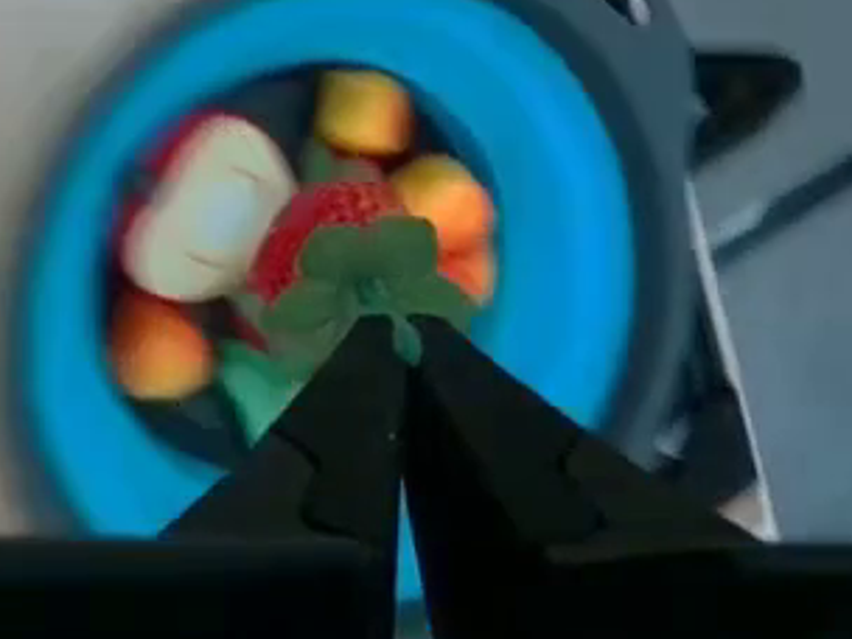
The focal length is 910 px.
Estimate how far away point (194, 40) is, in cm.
21.9
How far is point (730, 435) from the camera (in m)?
0.45
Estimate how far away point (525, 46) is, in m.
0.26
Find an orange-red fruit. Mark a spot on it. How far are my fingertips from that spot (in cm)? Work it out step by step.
Where the fingertips would meet: pixel (403, 350), depth ≈ 10.9 cm
Orange-red fruit: pixel (161, 348), depth ≈ 26.5 cm
Forward = object depth − fingertip depth = 26.5 − 10.9 = 15.6 cm
Right of the fingertips ≈ -5.5 cm
Down from the fingertips ≈ 2.6 cm
Distance = √(forward² + right² + down²) = √(15.6² + (-5.5)² + 2.6²) = 16.7 cm
